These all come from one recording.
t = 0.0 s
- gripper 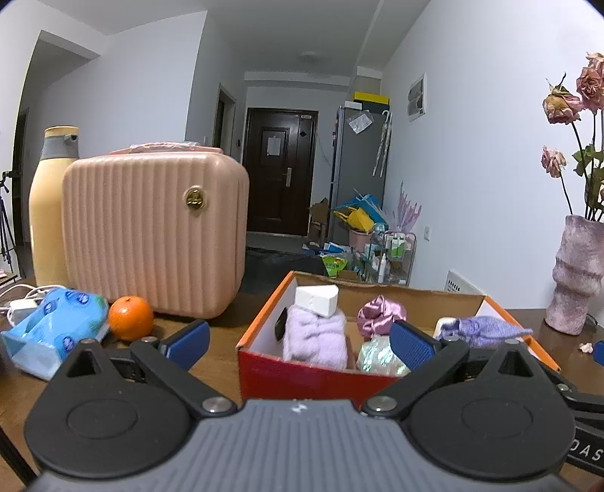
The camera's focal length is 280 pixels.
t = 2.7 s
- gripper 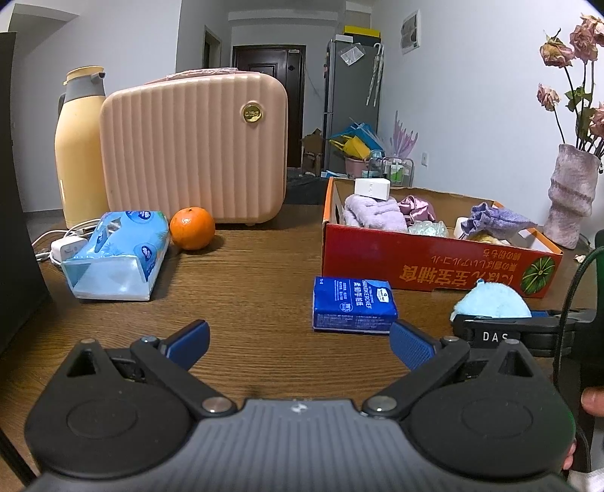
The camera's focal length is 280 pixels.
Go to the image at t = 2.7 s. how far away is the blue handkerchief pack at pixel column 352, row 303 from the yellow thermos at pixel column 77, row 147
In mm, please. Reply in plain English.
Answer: Approximately 487 mm.
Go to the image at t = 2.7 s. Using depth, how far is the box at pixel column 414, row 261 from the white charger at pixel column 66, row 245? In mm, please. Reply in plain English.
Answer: Roughly 434 mm.
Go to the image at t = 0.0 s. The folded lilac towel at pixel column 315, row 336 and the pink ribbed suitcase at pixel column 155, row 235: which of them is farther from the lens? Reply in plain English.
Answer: It's the pink ribbed suitcase.
